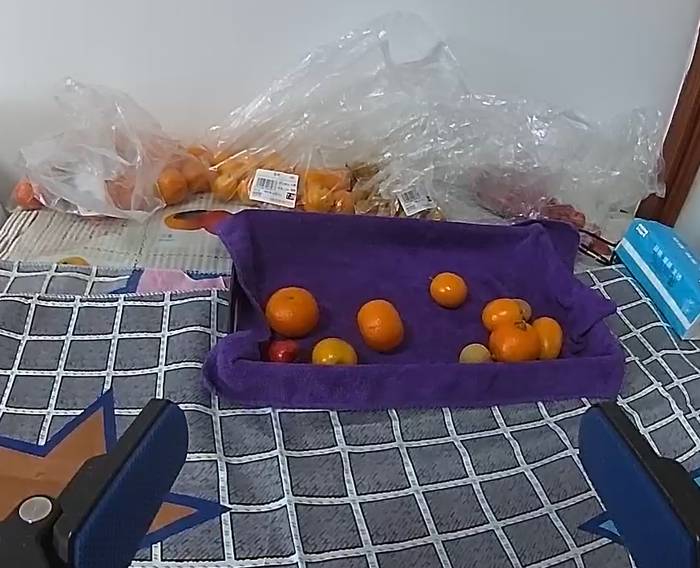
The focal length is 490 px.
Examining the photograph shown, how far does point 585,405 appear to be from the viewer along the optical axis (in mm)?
369

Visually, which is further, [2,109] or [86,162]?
[2,109]

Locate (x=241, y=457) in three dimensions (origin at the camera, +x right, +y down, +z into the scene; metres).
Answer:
(-0.072, 0.113, 0.305)

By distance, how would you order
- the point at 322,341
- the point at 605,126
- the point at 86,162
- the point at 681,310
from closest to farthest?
the point at 322,341 → the point at 86,162 → the point at 681,310 → the point at 605,126

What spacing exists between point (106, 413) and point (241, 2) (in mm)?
458

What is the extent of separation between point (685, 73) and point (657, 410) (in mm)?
590

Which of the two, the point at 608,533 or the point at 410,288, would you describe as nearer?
the point at 608,533

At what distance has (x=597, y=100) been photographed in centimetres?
63.1

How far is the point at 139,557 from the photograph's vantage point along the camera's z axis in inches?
8.99

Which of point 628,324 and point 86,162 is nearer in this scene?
point 86,162

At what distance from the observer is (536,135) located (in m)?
0.428

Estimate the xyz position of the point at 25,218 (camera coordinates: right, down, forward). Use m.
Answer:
(-0.369, -0.070, 0.467)

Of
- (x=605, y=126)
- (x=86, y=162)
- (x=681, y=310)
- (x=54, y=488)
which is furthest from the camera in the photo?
(x=605, y=126)

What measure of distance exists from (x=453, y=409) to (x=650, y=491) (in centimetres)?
29.3

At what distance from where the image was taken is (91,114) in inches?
14.69

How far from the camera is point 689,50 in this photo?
1.924 feet

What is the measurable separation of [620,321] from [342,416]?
1.057 ft

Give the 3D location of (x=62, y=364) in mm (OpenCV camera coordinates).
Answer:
(-223, 63, 332)

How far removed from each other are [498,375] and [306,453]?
15.2cm

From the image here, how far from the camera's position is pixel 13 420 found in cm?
27.9

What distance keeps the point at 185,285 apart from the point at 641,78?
698 millimetres

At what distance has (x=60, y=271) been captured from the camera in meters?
0.403

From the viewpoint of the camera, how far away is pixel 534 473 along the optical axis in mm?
314
